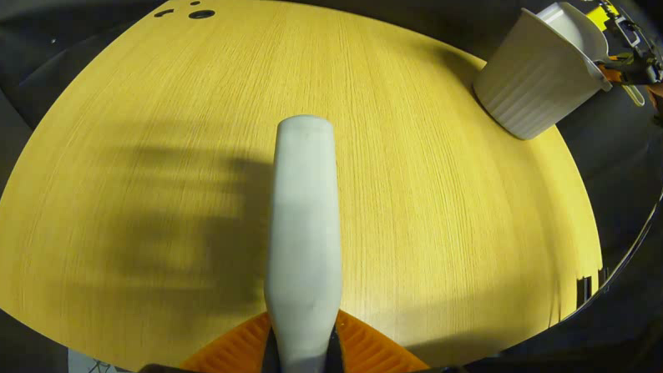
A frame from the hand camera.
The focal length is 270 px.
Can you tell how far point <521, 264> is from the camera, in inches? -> Point <521, 264> sits about 11 inches away.
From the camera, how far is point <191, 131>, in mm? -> The depth is 250 millimeters.
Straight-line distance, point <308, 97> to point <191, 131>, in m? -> Approximately 0.15 meters.
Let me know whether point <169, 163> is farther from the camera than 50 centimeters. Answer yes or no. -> No
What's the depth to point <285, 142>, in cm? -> Estimated at 14 centimeters.
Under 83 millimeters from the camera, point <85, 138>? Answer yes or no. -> No
